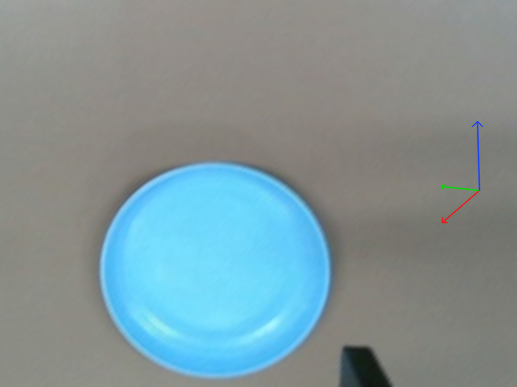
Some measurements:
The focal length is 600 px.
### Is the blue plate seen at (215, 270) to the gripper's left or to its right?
right

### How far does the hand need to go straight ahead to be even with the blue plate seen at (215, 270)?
361 mm

